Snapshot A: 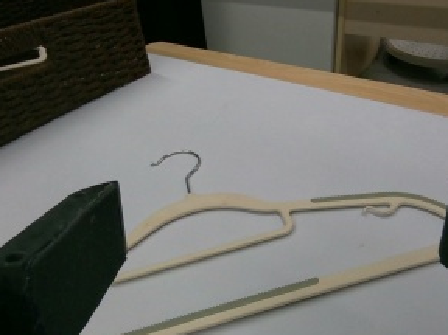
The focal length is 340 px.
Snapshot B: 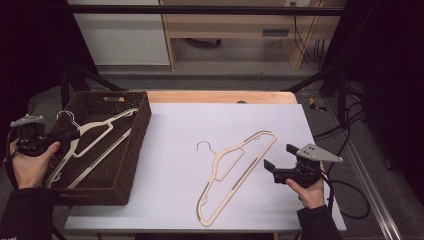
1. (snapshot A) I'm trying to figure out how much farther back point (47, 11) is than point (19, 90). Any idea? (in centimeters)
22.7 cm
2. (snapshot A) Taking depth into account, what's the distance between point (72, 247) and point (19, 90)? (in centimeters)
42.9 cm
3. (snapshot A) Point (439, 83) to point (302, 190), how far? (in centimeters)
168.6 cm
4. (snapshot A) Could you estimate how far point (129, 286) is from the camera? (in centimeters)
25.1 cm
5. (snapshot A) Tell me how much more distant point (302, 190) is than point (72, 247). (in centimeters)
23.2 cm
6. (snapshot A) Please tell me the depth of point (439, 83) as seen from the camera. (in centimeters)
159.0 cm
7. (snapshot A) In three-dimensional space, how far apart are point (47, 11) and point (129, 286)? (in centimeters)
60.8 cm
